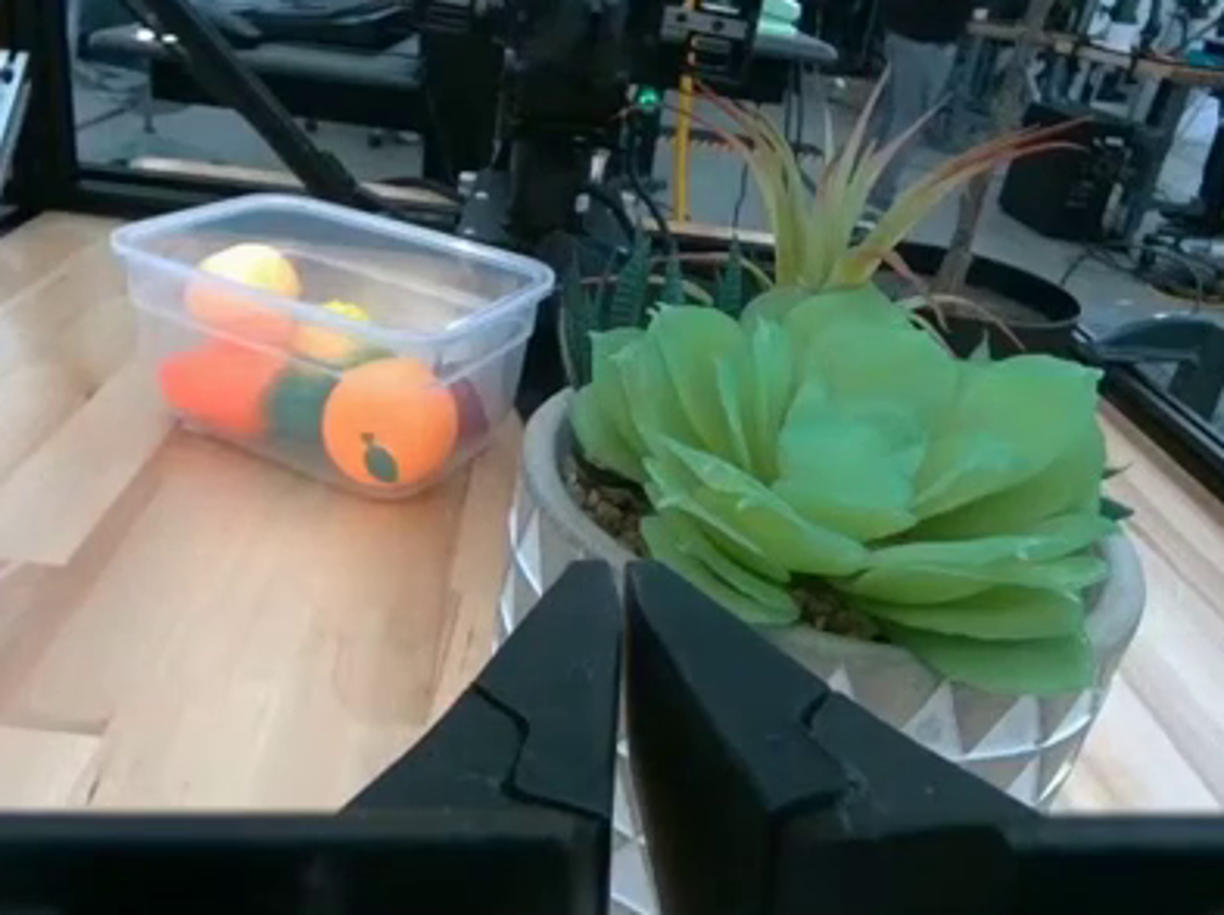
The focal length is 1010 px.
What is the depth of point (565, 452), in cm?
20.9
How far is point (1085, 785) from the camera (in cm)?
33.0
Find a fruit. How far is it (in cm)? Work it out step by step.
Location: (393, 409)
Edges: (325, 423), (459, 423)
Size in the image = 459 - 325 = 134 px
Actual size: about 5.4 cm
Depth = focal length * actual size / size in the image = 1010 * 5.4 / 134 = 40.7 cm
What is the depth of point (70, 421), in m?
0.455
